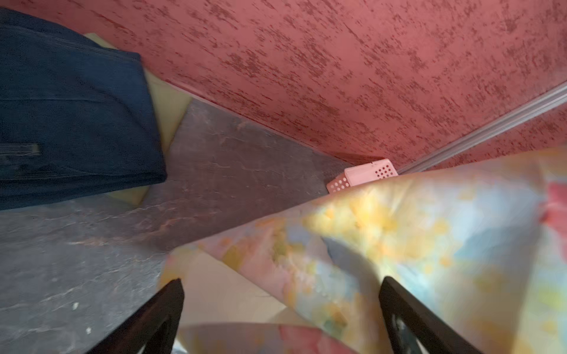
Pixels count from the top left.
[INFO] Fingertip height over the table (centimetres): 25
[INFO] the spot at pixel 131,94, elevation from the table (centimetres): 6
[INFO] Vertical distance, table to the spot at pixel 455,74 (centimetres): 36
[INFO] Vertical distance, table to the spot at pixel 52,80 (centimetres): 8
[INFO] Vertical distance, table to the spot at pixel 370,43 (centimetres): 28
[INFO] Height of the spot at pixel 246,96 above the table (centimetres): 4
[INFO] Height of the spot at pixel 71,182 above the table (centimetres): 2
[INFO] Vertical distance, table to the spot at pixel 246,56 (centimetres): 13
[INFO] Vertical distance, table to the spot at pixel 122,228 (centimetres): 0
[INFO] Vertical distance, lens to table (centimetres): 34
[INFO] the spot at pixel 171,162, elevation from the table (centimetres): 0
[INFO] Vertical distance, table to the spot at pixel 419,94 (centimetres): 28
